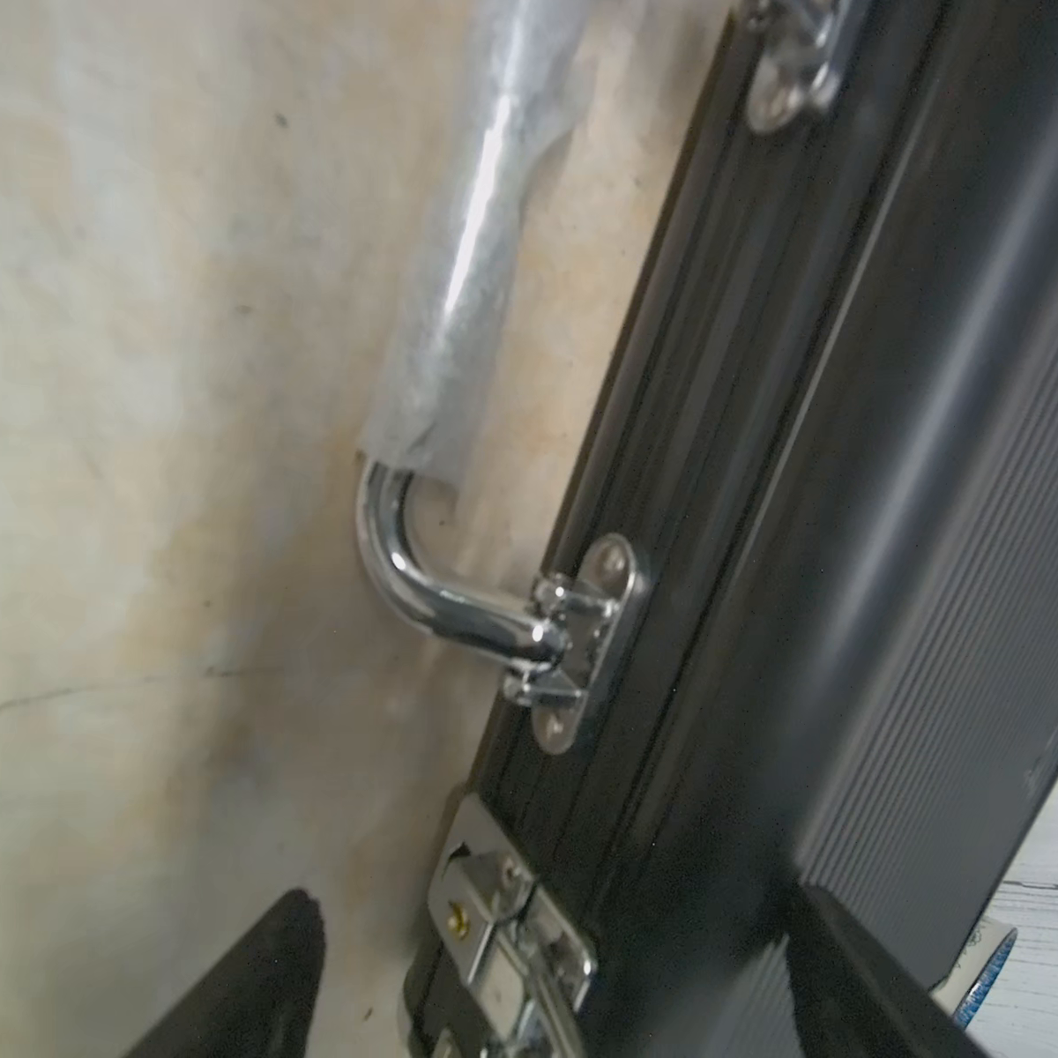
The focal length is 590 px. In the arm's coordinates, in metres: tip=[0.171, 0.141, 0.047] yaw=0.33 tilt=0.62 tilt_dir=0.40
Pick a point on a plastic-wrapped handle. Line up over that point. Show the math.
Plastic-wrapped handle: at (444, 585)
Where the gripper would land: (547, 882)
Gap right in the image ≈ -0.003 m
Gap up in the image ≈ 0.042 m
Image right, in the arm's axes = (cos(yaw), sin(yaw)) = (cos(0.33), sin(0.33)) = (0.946, 0.324)
Image up, in the arm's axes = (-sin(yaw), cos(yaw)) = (-0.324, 0.946)
Move = gap right · image right + gap up · image up = -0.003 · (0.946, 0.324) + 0.042 · (-0.324, 0.946) = (-0.016, 0.039) m
Goal = tip + move = (0.171, 0.141) + (-0.016, 0.039) = (0.155, 0.180) m
Distance to move = √((-0.016)² + 0.039²) = 0.042 m
Lined up already (within 0.02 m)? 0.042 ≥ 0.02, so no
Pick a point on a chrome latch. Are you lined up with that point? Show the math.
Chrome latch: at (507, 935)
Where the gripper would land: (547, 882)
Gap right in the image ≈ -0.006 m
Gap up in the image ≈ -0.012 m
Image right, in the arm's axes = (cos(yaw), sin(yaw)) = (cos(0.33), sin(0.33)) = (0.946, 0.324)
Image up, in the arm's axes = (-sin(yaw), cos(yaw)) = (-0.324, 0.946)
Move = gap right · image right + gap up · image up = -0.006 · (0.946, 0.324) + (-0.012) · (-0.324, 0.946) = (-0.002, -0.013) m
Goal = tip + move = (0.171, 0.141) + (-0.002, -0.013) = (0.169, 0.128) m
Distance to move = √((-0.002)² + (-0.013)²) = 0.013 m
Lined up (within 0.02 m)? 0.013 < 0.02, so yes
